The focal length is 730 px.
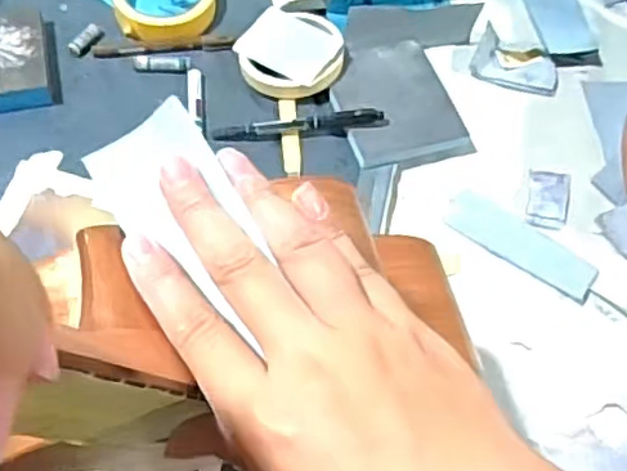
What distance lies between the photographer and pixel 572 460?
1.769 feet

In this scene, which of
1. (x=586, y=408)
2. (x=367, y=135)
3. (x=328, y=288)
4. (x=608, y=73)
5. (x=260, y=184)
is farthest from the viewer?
(x=608, y=73)

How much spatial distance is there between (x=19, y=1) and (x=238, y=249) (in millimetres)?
564

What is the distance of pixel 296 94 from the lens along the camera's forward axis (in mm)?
646

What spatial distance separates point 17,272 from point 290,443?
9.7cm

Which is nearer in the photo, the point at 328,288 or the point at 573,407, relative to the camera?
the point at 328,288

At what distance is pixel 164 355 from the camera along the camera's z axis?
0.214 meters

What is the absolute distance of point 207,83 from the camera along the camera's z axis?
0.647m

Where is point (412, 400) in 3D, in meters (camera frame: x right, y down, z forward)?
(0.026, 0.044, 0.194)

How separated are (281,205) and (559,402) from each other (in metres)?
0.405

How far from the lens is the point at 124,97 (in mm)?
638

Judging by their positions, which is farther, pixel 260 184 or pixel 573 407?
pixel 573 407

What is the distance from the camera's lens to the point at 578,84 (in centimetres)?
71.2

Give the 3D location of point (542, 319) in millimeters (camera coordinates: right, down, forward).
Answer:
(178, 67, 591)

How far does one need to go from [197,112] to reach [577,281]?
1.127 ft

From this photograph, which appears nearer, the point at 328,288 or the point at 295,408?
the point at 295,408

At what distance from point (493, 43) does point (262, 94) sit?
225mm

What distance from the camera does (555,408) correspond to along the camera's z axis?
561 millimetres

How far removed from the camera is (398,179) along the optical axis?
63.9 cm

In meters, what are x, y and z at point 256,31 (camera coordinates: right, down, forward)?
(-0.052, -0.181, 0.659)

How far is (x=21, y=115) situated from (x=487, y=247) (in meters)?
0.413

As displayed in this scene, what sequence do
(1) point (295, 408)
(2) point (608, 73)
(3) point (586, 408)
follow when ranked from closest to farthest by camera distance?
(1) point (295, 408) < (3) point (586, 408) < (2) point (608, 73)

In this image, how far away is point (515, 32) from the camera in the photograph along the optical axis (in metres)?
0.733
